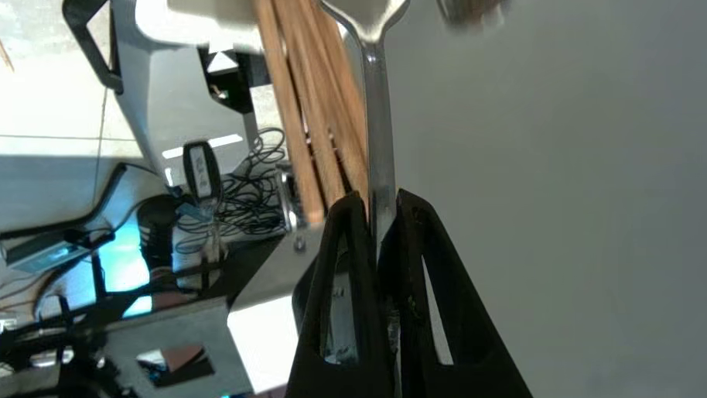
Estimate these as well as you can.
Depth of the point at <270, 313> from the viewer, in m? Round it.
Close to 0.38 m.
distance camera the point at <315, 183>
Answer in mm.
Depth: 181 mm.
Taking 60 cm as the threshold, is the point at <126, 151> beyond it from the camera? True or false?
true
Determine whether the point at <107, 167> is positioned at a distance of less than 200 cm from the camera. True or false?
true
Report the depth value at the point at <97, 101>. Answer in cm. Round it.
Depth: 96 cm.
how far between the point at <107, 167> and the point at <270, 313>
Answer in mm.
About 915 mm.
